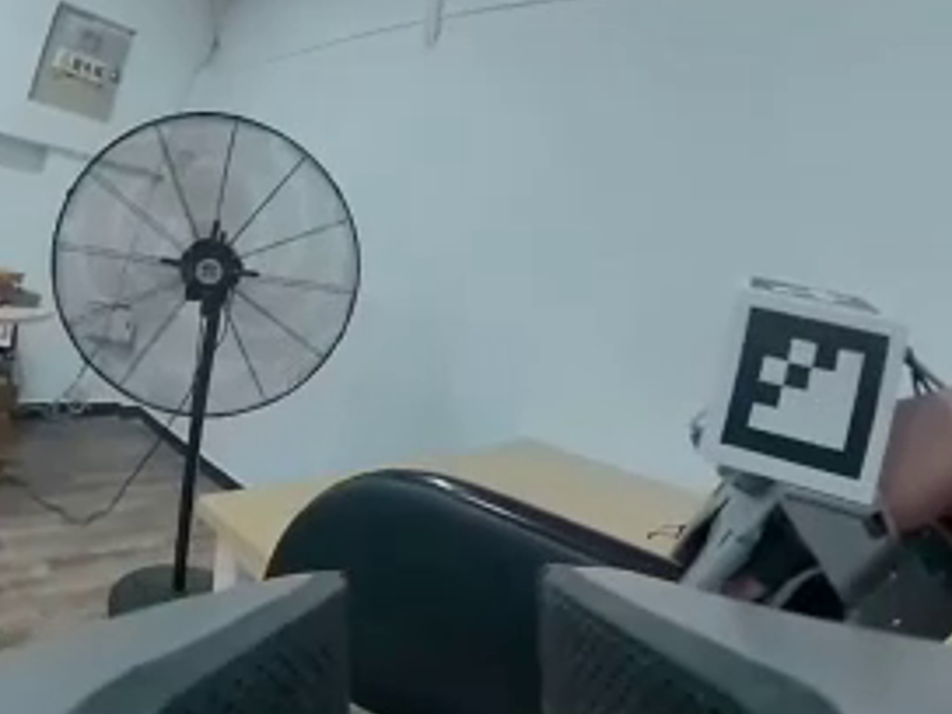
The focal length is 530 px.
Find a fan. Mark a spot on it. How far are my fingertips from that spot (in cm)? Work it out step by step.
Where the fingertips would meet: at (481, 573), depth ≈ 11.0 cm
Fan: at (208, 239), depth ≈ 129.7 cm
Ahead = object depth − fingertip depth = 129.7 − 11.0 = 118.7 cm
Right of the fingertips ≈ -62.3 cm
Down from the fingertips ≈ -29.0 cm
Straight-line distance = √(ahead² + right² + down²) = √(118.7² + (-62.3)² + (-29.0)²) = 137.2 cm
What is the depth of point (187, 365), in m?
1.334
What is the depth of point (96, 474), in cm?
214.2
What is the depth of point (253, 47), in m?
2.652
